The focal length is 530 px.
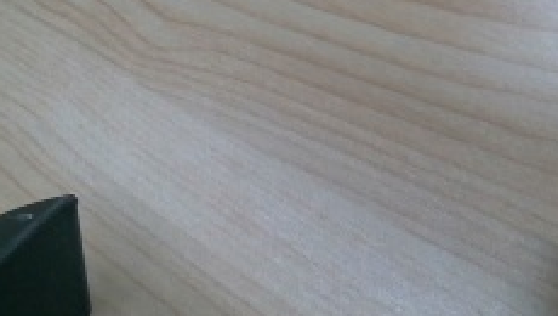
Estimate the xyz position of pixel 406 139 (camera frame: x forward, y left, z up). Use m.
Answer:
(0.111, -0.027, 0.004)

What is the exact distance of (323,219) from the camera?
10.3 cm

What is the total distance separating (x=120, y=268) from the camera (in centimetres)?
9.9

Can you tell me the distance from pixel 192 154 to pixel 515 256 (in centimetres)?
6.7

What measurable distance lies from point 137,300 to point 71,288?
0.018m

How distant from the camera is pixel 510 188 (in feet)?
0.344

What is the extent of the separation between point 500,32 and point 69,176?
0.337 ft

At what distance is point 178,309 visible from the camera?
0.095m

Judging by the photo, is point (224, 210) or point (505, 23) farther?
point (505, 23)

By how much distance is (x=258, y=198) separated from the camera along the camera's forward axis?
4.15 inches

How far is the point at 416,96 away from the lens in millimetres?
117

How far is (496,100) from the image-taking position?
11.5cm

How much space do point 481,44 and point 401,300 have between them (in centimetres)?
6.5

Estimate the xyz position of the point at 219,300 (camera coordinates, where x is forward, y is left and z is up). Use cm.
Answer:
(9.6, 1.1, -2.6)

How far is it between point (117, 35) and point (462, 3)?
84 millimetres

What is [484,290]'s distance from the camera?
0.095m

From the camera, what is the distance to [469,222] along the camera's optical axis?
101mm

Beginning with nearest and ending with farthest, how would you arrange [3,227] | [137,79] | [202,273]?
[3,227] → [202,273] → [137,79]

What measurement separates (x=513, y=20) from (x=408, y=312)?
77 mm

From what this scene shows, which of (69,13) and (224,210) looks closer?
(224,210)

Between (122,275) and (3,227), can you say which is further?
(122,275)

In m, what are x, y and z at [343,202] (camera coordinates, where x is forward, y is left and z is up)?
(0.104, -0.013, -0.009)

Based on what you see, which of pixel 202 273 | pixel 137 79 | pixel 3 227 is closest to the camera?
pixel 3 227
